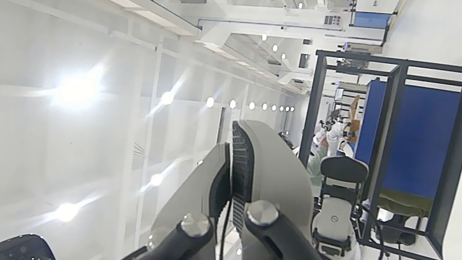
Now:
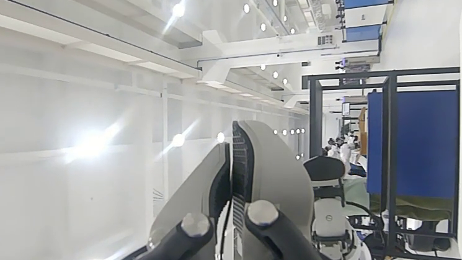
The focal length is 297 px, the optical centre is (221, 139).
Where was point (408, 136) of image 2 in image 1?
[402, 131]
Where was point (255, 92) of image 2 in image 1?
[252, 62]
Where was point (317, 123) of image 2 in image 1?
[316, 105]
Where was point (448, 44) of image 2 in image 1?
[458, 45]
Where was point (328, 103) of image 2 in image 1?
[323, 86]
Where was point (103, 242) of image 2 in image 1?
[78, 190]
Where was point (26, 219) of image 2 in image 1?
[2, 157]
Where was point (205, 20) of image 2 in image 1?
out of view
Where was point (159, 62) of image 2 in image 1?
[160, 14]
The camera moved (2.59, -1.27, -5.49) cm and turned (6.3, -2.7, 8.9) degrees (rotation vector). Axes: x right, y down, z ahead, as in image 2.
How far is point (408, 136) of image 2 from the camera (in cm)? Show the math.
Same point in image 1: (402, 131)
Lens distortion: small
Corrected for the turn = (402, 131) rotated by (-6.3, 2.7, -8.9) degrees = (420, 134)
Parallax in x = 420 - 408 = 12 px
Pixels from centre = 420 - 221 = 199 px
Depth = (focal length × move right - pixels from centre × move ahead) / parallax = (297 × 2.59 - 199 × (-5.49)) / 12 = (769.23 - (-1092.51)) / 12 = 1861.74 / 12 = 155.1 cm
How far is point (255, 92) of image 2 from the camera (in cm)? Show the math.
Same point in image 1: (252, 62)
Lens distortion: small
Corrected for the turn = (252, 62) rotated by (-6.3, 2.7, -8.9) degrees = (256, 91)
Parallax in x = 256 - 255 = 1 px, too small to triangulate
Depth ≈ 655.3 cm
